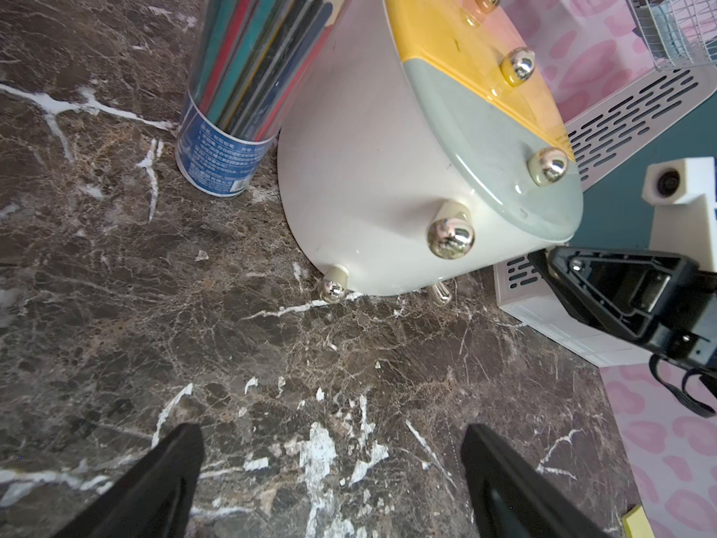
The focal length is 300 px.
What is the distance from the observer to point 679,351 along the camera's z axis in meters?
0.227

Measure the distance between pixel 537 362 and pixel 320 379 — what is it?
0.392 m

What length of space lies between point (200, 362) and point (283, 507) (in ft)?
0.372

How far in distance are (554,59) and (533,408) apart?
0.486 metres

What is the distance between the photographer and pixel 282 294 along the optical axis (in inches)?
10.39

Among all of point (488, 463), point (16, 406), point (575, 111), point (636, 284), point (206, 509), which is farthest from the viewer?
point (575, 111)

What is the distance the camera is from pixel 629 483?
1.816 ft

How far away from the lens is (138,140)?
0.747ft

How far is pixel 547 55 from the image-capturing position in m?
0.479

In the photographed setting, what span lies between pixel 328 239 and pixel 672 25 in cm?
37.1

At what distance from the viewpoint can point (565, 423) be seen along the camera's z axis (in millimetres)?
488

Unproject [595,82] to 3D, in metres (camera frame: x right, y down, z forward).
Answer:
(0.385, -0.286, 0.530)

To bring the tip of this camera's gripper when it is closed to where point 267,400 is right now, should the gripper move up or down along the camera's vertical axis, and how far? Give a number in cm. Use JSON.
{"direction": "down", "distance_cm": 4.5}

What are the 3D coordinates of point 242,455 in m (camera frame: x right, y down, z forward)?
(-0.083, 0.123, 0.206)

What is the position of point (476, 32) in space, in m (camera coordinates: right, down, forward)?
(0.076, -0.146, 0.206)

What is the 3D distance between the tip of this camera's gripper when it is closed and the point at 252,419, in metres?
0.151

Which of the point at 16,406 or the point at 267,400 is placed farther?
the point at 267,400

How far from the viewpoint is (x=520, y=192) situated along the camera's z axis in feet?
0.600

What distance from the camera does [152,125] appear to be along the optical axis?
238 millimetres

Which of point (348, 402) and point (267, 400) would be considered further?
point (348, 402)

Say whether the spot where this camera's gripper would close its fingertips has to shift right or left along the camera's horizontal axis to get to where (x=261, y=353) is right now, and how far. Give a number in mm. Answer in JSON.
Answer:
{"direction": "left", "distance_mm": 70}

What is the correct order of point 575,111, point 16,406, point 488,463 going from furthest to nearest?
1. point 575,111
2. point 16,406
3. point 488,463

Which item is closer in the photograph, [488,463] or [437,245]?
[488,463]

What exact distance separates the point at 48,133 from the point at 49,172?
0.098 ft

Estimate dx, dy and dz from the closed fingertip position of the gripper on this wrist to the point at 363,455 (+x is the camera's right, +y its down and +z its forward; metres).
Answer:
(0.011, 0.101, 0.168)

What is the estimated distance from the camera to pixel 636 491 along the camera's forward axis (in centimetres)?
55.8

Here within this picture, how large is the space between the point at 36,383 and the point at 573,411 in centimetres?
65.3
